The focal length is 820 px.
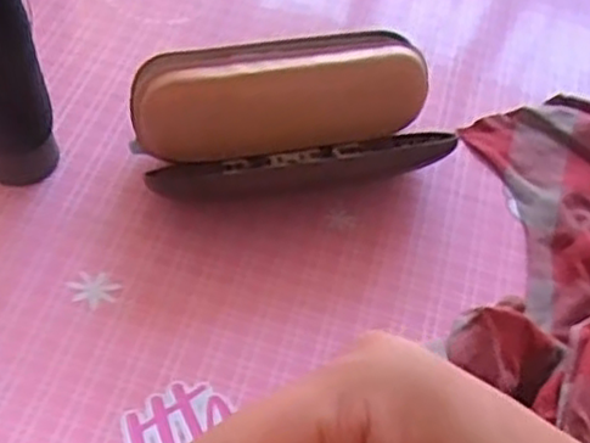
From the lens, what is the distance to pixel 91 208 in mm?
412

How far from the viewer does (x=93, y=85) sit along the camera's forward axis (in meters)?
0.463

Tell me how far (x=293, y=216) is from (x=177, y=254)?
0.065m

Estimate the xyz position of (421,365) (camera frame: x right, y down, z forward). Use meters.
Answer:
(0.026, 0.030, 0.171)

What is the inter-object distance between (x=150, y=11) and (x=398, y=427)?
400mm

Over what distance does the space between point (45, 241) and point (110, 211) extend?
0.116ft

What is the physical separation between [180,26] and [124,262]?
0.574ft

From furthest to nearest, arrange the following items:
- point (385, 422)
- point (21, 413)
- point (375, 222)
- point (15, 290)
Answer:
1. point (375, 222)
2. point (15, 290)
3. point (21, 413)
4. point (385, 422)

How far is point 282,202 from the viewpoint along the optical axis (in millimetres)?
429

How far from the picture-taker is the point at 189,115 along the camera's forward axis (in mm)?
407

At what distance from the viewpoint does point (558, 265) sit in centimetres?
42.3

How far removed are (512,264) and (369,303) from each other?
0.270 feet

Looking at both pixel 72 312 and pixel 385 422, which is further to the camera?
pixel 72 312

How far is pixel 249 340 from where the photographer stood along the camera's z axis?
1.241 feet

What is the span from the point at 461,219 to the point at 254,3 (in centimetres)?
19.7

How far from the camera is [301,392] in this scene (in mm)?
167

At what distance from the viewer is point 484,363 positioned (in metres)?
0.327

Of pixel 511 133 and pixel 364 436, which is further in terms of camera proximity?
pixel 511 133

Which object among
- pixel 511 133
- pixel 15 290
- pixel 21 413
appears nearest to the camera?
pixel 21 413

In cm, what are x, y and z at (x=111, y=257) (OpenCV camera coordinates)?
(-8.9, 1.7, 39.6)

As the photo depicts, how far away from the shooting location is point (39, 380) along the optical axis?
1.164 ft

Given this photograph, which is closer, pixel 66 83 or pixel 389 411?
pixel 389 411

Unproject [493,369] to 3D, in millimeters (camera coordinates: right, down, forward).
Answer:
(78, 58, 327)
